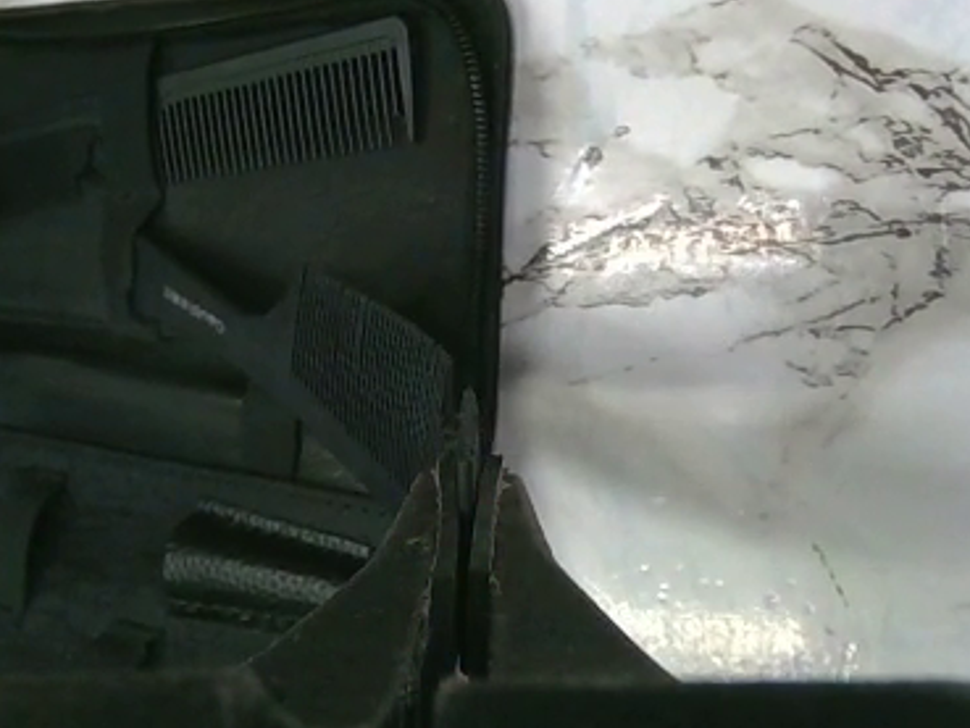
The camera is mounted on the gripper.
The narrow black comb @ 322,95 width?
2.8 cm
